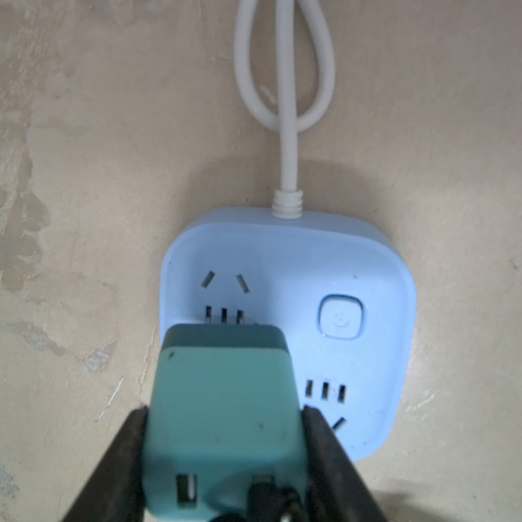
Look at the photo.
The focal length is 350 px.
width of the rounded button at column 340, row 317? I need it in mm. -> 16 mm
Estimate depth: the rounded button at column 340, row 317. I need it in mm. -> 127 mm
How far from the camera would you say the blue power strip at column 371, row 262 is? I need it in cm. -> 12.2 cm
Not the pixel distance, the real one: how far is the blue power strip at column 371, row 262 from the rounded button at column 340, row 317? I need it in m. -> 0.022 m
